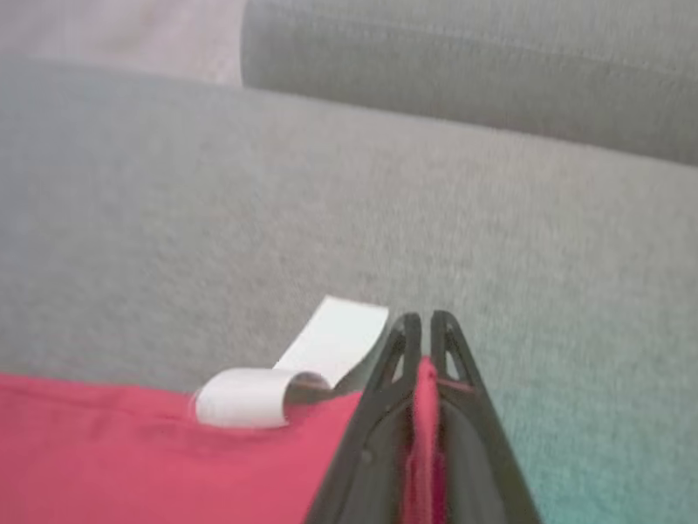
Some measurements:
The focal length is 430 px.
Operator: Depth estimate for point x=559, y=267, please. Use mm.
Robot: Estimated at 146 mm.
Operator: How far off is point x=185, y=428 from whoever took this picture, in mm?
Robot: About 121 mm.
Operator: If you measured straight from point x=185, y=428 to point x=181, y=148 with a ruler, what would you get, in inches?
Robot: 5.2 in
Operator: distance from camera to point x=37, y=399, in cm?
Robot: 13.7 cm, roughly.
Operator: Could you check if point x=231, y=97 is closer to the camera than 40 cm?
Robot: yes
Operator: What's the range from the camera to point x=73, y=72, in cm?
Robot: It's roughly 26.5 cm from the lens.
